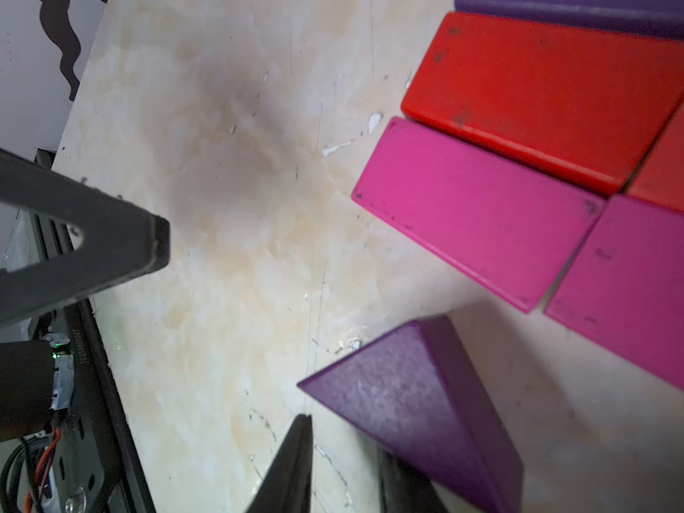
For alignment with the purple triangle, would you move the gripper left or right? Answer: right
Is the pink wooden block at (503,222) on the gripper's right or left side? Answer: right
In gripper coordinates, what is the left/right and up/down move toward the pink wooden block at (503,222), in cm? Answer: right 4.0 / up 6.1
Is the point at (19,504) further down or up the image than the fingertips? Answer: down
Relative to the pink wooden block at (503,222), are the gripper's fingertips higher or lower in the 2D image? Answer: lower
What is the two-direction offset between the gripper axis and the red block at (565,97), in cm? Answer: right 5.3 / up 8.8
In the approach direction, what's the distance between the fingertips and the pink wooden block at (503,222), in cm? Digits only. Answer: 0.9
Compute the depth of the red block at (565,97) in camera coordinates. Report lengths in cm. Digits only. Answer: 7.1
